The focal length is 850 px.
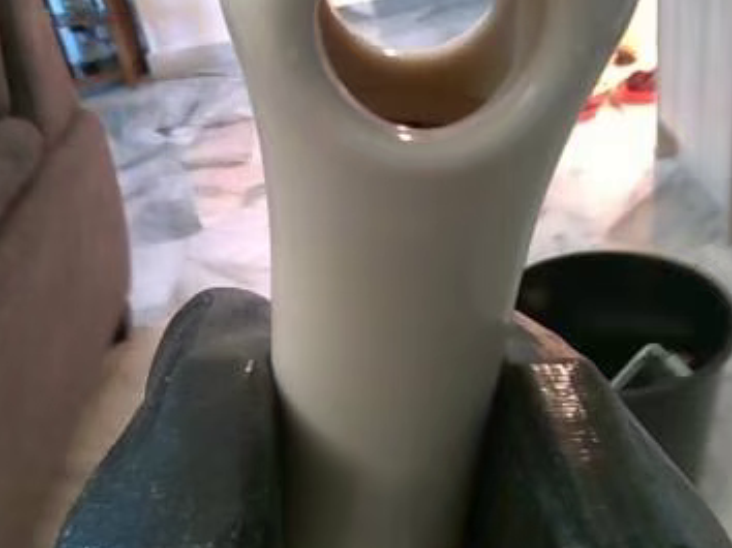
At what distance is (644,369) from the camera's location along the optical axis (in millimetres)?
1081

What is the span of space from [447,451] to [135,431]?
27 millimetres

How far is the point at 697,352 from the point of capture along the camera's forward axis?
3.468 ft

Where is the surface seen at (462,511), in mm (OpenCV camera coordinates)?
(9, 23, 82)

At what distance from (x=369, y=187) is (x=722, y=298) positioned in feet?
3.406

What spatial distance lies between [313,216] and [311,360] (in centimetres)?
1.3

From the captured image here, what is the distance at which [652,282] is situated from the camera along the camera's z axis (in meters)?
1.088

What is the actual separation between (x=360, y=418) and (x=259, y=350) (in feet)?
0.039

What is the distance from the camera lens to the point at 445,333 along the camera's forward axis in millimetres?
66

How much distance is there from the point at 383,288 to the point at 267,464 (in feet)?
0.055

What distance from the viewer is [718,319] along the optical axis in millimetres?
1017

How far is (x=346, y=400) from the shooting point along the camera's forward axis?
2.76 inches

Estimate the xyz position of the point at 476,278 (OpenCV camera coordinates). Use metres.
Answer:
(0.008, 0.000, 0.065)

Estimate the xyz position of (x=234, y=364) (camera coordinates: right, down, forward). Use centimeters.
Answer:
(-1.2, 0.8, 7.4)

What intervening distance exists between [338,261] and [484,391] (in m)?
0.018

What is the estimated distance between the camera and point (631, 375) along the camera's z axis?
1086 mm

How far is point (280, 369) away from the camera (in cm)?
7.3

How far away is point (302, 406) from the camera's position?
0.072 meters
